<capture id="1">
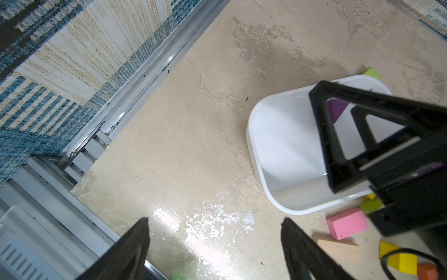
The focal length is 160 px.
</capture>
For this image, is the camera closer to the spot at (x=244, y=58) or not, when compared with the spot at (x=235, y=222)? Nope
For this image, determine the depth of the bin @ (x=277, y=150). 285 mm
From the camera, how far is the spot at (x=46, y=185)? 260 mm
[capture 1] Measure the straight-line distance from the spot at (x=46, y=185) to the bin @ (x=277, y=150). 400 mm
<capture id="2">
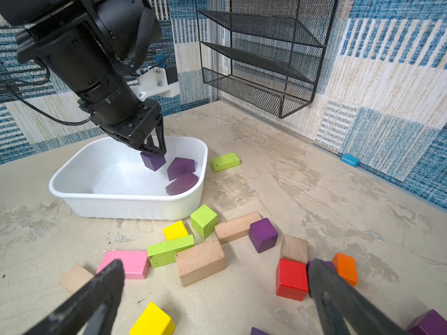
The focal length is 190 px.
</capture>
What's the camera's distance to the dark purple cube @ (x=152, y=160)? 337 mm
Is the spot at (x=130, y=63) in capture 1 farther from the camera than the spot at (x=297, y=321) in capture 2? Yep
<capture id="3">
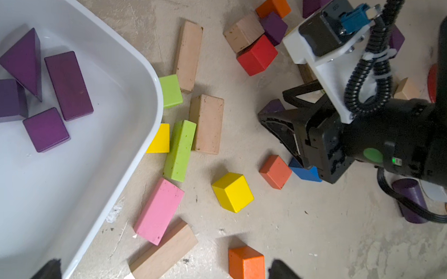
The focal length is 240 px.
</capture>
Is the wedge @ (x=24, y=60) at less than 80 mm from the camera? Nope
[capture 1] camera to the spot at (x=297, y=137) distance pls 290 mm
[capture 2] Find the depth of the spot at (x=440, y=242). 291 mm
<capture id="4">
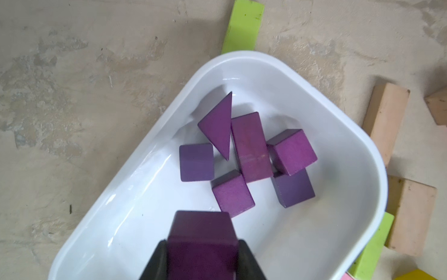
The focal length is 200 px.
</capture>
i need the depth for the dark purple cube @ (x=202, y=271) 80 mm
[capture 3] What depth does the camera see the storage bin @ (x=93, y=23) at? 176 mm
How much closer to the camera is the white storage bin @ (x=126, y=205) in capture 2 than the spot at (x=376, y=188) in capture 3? 162 mm
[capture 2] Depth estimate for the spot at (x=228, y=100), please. 736 mm
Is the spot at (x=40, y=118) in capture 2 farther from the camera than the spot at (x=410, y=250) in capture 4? Yep
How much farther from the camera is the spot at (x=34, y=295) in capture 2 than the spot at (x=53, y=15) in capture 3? 49 mm
